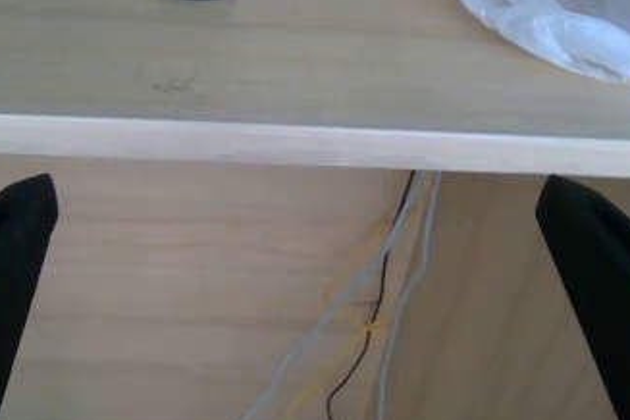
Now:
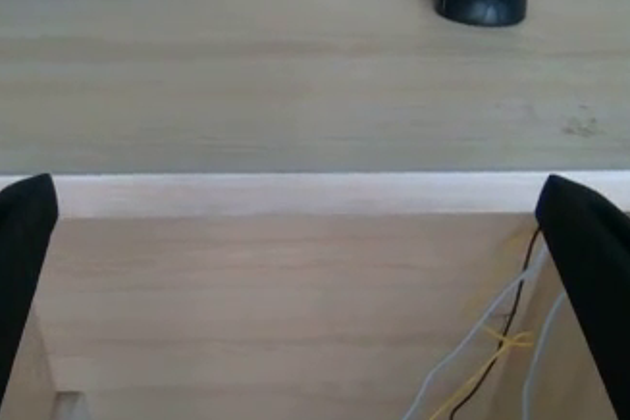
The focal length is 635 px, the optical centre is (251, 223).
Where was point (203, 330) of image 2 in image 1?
[75, 303]
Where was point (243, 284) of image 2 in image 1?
[111, 259]
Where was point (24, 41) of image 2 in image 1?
out of view
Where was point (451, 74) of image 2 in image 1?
[85, 37]
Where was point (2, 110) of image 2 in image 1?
out of view
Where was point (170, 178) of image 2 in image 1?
out of view
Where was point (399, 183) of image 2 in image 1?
out of view
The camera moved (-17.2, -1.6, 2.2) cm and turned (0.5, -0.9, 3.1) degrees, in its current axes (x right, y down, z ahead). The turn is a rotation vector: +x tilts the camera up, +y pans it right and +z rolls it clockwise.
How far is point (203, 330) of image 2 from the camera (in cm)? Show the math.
In image 1: (75, 303)
Lens distortion: small
Without the rotation = (75, 303) rotated by (-0.5, 0.9, -3.1) degrees = (90, 317)
Shift in x = 90 - 203 = -113 px
Pixels from centre = 90 - 251 = -161 px
Depth = (focal length × move right - pixels from centre × move ahead) / shift = (635 × (-17.2) - (-161) × 2.2) / (-113) = (-10922 - (-354.2)) / (-113) = -10567.8 / (-113) = 93.5 cm
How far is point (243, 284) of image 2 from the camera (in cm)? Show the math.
In image 1: (111, 259)
Lens distortion: small
Without the rotation = (111, 259) rotated by (-0.5, 0.9, -3.1) degrees = (124, 272)
Shift in x = 124 - 243 = -119 px
Pixels from centre = 124 - 251 = -127 px
Depth = (focal length × move right - pixels from centre × move ahead) / shift = (635 × (-17.2) - (-127) × 2.2) / (-119) = (-10922 - (-279.4)) / (-119) = -10642.6 / (-119) = 89.4 cm
